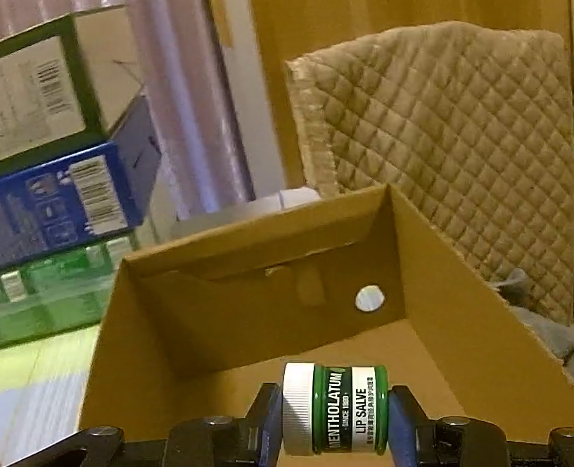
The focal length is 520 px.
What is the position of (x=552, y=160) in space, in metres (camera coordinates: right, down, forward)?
(0.395, -0.115, 0.716)

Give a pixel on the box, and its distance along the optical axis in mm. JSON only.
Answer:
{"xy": [210, 341], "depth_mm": 423}

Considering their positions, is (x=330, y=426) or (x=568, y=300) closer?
(x=330, y=426)

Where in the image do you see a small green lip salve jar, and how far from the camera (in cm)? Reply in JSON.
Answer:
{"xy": [336, 406], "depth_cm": 12.8}

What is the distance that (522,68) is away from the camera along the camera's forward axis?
2.191 feet

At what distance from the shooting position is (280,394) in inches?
5.19

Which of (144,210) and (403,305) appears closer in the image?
(403,305)

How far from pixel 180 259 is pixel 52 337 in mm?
264

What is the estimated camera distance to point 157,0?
1.377 m

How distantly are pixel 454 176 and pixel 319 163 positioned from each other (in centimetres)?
19.4

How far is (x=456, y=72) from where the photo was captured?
665 millimetres

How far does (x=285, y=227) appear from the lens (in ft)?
1.276

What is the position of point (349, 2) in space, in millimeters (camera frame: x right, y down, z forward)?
(77, -309, 653)

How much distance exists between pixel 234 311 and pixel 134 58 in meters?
0.412

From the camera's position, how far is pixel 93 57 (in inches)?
18.04

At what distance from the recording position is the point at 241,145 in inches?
60.05

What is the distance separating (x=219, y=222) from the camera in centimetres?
70.6

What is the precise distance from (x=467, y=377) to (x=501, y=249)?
0.488m

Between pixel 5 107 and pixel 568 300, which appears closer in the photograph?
pixel 5 107
